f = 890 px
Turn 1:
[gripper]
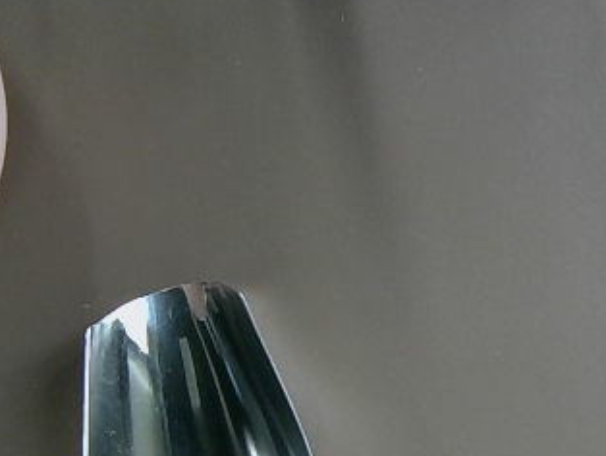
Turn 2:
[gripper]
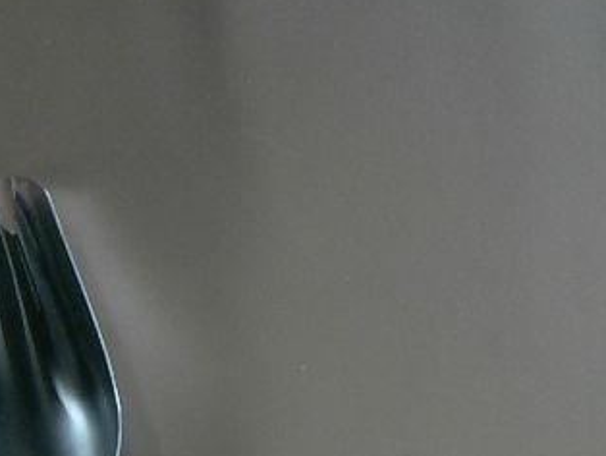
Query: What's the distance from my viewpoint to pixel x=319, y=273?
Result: About 0.357 m
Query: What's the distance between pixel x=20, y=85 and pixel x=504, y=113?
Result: About 0.190 m
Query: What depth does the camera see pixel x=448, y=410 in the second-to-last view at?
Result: About 0.387 m
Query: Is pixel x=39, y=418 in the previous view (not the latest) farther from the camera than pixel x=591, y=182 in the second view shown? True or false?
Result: True
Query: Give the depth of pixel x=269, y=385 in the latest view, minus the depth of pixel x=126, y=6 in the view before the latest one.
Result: -0.075 m
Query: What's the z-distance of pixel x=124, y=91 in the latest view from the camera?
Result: About 0.370 m
